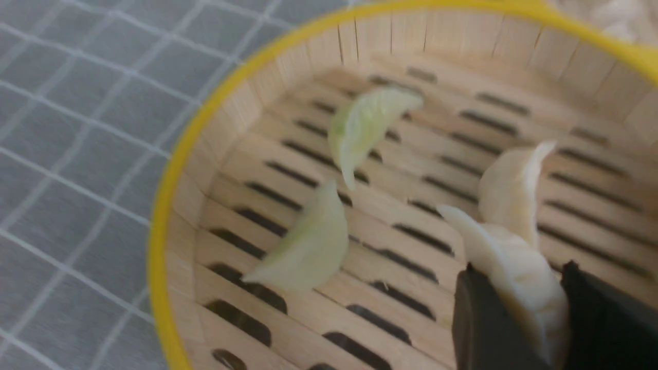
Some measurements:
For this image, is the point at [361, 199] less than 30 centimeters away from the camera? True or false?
True.
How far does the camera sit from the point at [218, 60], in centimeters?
29.0 centimeters.
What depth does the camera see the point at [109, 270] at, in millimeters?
243 millimeters.
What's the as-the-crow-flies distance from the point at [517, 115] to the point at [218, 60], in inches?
7.0 inches.
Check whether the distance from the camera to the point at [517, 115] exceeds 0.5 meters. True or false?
False.
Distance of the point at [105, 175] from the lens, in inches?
10.5 inches.
